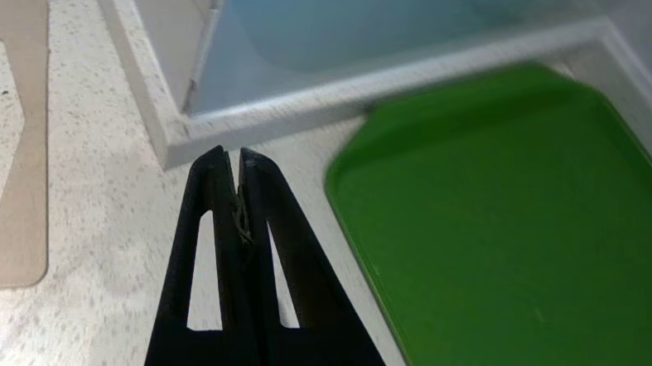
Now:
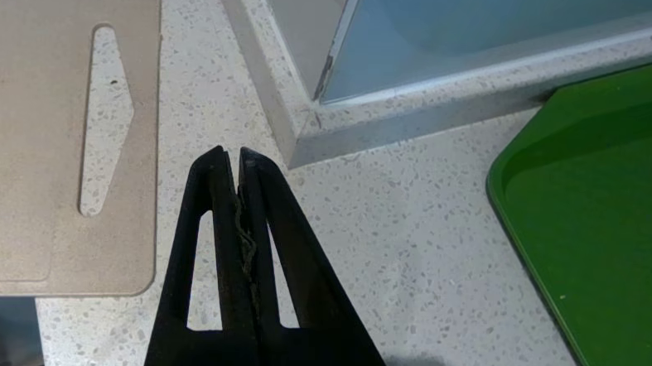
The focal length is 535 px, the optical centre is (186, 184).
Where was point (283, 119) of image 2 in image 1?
[157, 129]
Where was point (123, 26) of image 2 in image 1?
[12, 39]
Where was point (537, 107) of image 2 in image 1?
[363, 117]
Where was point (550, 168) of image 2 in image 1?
[371, 167]
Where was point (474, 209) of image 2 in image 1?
[313, 201]
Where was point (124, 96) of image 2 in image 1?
[15, 106]
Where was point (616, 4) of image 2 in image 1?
[412, 41]
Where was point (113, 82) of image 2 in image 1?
[4, 92]
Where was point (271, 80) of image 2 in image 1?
[147, 95]
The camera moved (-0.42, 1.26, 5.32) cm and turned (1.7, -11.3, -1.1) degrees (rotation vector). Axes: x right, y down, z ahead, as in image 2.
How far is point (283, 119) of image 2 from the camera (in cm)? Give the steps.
Same point in image 1: (157, 129)
Lens distortion: small
Corrected for the turn = (157, 129) rotated by (-1.7, 11.3, 1.1) degrees = (264, 145)
Disparity in y = 145 - 119 = 26 px
Pixels from centre = 145 - 184 = -39 px
Depth = (focal length × move down - pixels from centre × move ahead) / disparity = (535 × 1.26 - (-39) × 5.32) / 26 = (674.1 - (-207.48)) / 26 = 881.58 / 26 = 33.9 cm
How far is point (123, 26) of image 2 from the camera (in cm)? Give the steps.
Same point in image 1: (12, 39)
Lens distortion: small
Corrected for the turn = (12, 39) rotated by (-1.7, 11.3, 1.1) degrees = (126, 59)
Disparity in y = 59 - 26 = 33 px
Pixels from centre = 59 - 184 = -125 px
Depth = (focal length × move down - pixels from centre × move ahead) / disparity = (535 × 1.26 - (-125) × 5.32) / 33 = (674.1 - (-665)) / 33 = 1339.1 / 33 = 40.6 cm
